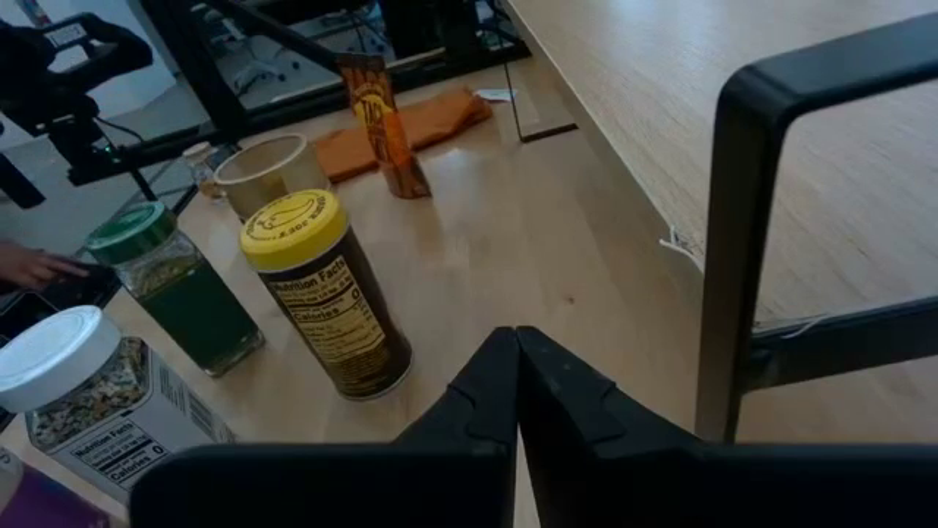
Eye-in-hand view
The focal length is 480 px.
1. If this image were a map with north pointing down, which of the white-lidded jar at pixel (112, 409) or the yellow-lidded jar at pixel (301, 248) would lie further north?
The white-lidded jar.
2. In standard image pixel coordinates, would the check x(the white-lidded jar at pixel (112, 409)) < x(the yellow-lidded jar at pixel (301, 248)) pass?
Yes.
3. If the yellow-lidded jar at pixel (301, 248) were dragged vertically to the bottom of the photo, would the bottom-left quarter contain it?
Yes.
